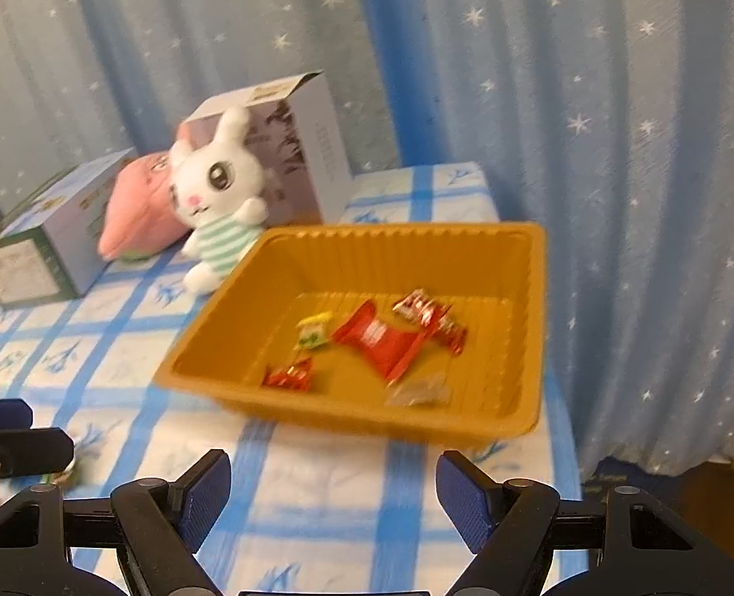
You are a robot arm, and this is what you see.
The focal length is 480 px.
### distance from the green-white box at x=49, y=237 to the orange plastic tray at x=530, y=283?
58.6 centimeters.

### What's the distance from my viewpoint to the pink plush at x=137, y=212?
58.5 centimeters.

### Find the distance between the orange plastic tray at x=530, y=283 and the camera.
34.5 centimeters.

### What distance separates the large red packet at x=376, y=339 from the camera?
38.5 centimeters.

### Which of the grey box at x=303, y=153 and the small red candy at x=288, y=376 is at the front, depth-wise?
The small red candy.

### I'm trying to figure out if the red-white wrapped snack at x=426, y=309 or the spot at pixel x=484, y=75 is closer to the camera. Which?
The red-white wrapped snack at x=426, y=309.

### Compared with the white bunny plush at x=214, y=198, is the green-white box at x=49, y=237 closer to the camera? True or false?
False.

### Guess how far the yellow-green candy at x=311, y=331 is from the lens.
43.2 centimeters.

